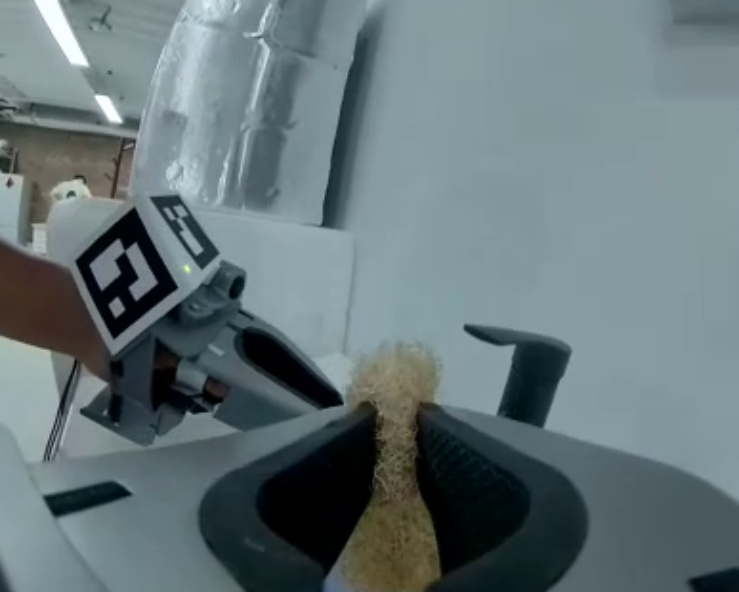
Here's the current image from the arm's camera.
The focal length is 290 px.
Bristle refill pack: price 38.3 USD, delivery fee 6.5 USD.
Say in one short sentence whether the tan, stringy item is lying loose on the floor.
No, it is held between the gripper's jaws.

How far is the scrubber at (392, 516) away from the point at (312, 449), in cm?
Best guess: 6.1cm.

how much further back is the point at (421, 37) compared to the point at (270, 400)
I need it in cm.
26.3cm farther.

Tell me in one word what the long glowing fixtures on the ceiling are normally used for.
Lighting

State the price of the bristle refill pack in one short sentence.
The bristle refill pack costs 38.3 USD.

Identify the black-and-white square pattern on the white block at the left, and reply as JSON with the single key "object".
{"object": "fiducial marker"}

